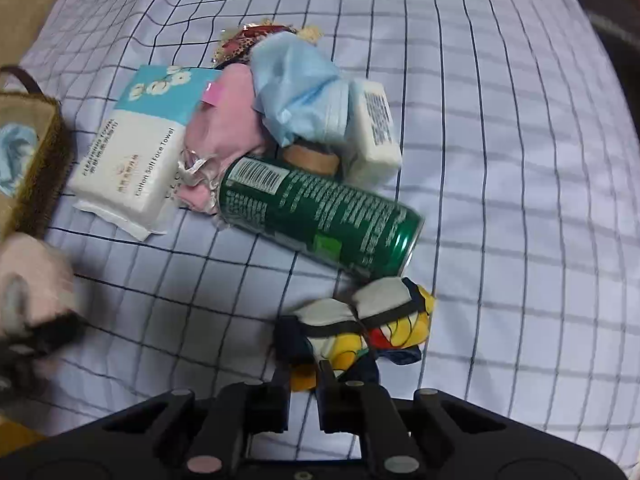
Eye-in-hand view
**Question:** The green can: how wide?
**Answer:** 4.9 centimetres

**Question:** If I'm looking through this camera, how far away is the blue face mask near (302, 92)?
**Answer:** 18.7 centimetres

